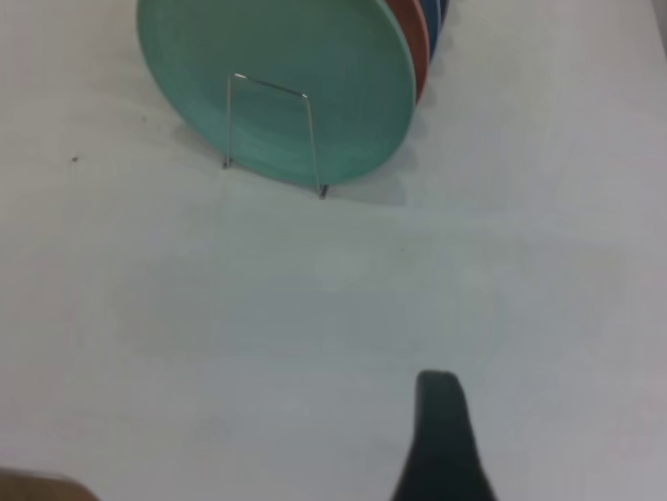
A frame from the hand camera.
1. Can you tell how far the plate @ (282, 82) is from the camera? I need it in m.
Approximately 0.490 meters
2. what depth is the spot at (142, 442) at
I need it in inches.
Approximately 16.2 inches
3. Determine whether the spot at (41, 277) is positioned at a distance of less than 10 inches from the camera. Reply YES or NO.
NO
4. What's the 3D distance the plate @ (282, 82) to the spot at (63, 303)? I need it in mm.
Approximately 226 millimeters
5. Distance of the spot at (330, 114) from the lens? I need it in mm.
Approximately 498 millimeters
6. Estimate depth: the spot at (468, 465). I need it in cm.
Approximately 9.2 centimeters
